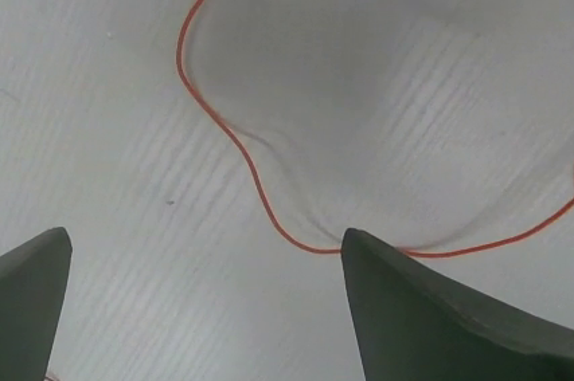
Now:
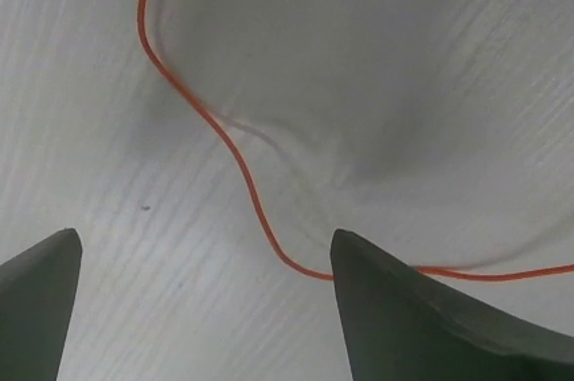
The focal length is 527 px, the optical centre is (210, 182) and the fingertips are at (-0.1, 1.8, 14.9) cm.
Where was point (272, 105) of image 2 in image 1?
[271, 116]
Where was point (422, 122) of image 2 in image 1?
[379, 130]
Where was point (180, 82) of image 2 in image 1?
[204, 100]
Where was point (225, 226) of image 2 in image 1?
[234, 214]
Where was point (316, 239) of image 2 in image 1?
[307, 220]
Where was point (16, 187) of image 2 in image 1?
[66, 188]
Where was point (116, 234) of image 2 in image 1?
[145, 226]
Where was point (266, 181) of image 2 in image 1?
[267, 174]
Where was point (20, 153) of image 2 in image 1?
[74, 160]
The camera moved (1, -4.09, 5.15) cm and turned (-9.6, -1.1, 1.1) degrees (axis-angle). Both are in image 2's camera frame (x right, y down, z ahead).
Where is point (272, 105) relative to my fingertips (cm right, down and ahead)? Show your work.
In image 1: (271, 116)
Lens distortion: small
Without the rotation = (271, 116) rotated by (9.6, 1.1, -1.1) degrees = (282, 22)
Parallax in y = 22 − 105 = -83 px
Pixels from centre = 22 − 182 = -160 px
Depth = (focal length × move down − pixels from centre × move ahead) / parallax = (527 × (-4.09) − (-160) × 5.15) / (-83) = (-2155.43 − (-824)) / (-83) = -1331.43 / (-83) = 16.0 cm
Right of the camera = (x − centre x) × depth / focal length = (272 − 210) × 16.0 / 527 = 1.9 cm
Down from the camera = (y − centre y) × depth / focal length = (105 − 182) × 16.0 / 527 = -2.3 cm
From the fingertips = (right, down, depth) − fingertips = (1.9, -2.3, 16.0) − (-0.1, 1.8, 14.9) = (2.0, -4.1, 1.1) cm
Would the fingertips close on that exact spot? no
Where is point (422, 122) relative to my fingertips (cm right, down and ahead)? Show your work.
In image 1: (379, 130)
Lens distortion: small
Without the rotation = (379, 130) rotated by (9.6, 1.1, -1.1) degrees = (394, 34)
Parallax in y = 34 − 122 = -88 px
Pixels from centre = 34 − 182 = -148 px
Depth = (focal length × move down − pixels from centre × move ahead) / parallax = (527 × (-4.09) − (-148) × 5.15) / (-88) = (-2155.43 − (-762.2)) / (-88) = -1393.23 / (-88) = 15.8 cm
Right of the camera = (x − centre x) × depth / focal length = (422 − 210) × 15.8 / 527 = 6.4 cm
Down from the camera = (y − centre y) × depth / focal length = (122 − 182) × 15.8 / 527 = -1.8 cm
From the fingertips = (right, down, depth) − fingertips = (6.4, -1.8, 15.8) − (-0.1, 1.8, 14.9) = (6.5, -3.6, 0.9) cm
Would the fingertips close on that exact spot? no
